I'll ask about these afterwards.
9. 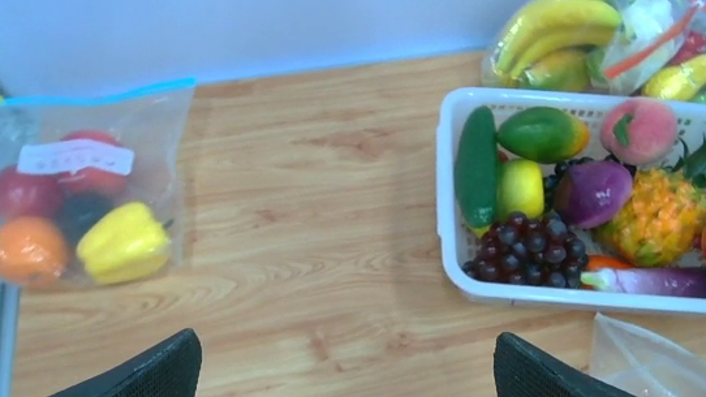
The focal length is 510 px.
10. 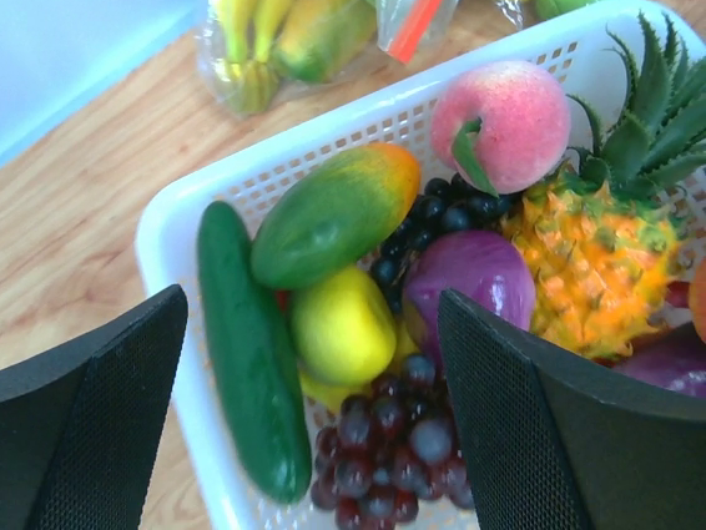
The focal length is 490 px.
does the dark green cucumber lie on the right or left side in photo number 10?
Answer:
Left.
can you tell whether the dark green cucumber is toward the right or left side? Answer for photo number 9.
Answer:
Right.
